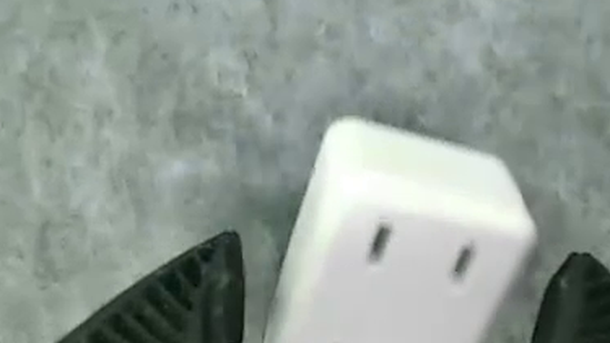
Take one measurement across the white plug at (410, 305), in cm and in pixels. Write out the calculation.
Actual size: about 3.1 cm
Opposite edges: (284, 265), (485, 330)
Apparent size = sqrt((485 - 284)^2 + (330 - 265)^2) = 211 px
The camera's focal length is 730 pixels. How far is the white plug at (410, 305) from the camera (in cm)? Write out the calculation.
Depth = focal length * actual size / apparent size = 730 * 3.1 / 211 = 10.7 cm
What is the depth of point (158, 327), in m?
0.102
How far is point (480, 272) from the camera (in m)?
0.104
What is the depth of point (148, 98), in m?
0.121
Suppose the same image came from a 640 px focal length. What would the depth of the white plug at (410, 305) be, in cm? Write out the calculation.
Depth = focal length * actual size / apparent size = 640 * 3.1 / 211 = 9.4 cm
